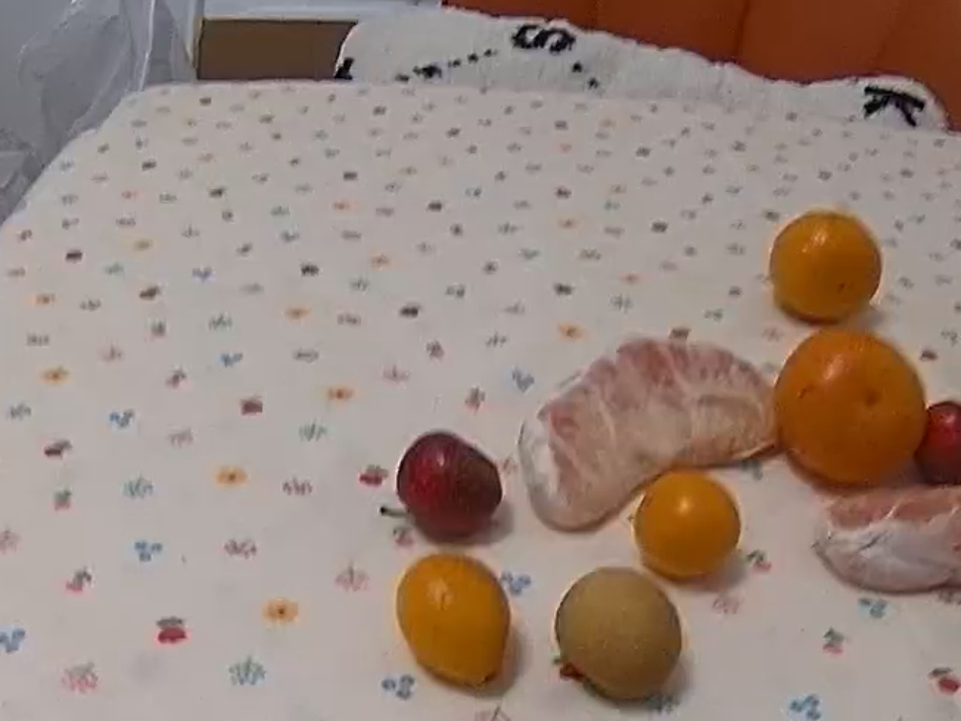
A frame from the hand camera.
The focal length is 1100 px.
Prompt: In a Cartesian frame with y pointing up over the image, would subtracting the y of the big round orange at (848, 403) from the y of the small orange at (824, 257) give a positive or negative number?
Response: positive

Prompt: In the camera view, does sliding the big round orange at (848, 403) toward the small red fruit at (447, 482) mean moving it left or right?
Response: left

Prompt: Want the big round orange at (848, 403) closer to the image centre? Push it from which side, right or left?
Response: right

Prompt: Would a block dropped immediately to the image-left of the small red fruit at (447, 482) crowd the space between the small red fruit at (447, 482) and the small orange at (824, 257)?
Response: no

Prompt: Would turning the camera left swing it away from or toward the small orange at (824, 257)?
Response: away from

